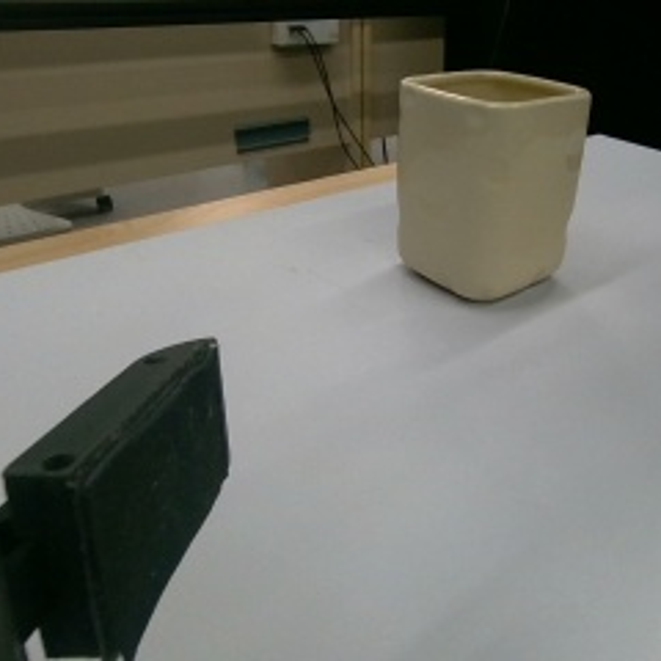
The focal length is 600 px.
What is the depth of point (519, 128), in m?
0.28
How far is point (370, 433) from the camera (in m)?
0.24
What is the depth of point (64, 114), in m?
1.22
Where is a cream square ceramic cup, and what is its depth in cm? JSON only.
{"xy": [491, 122], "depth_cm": 27.4}
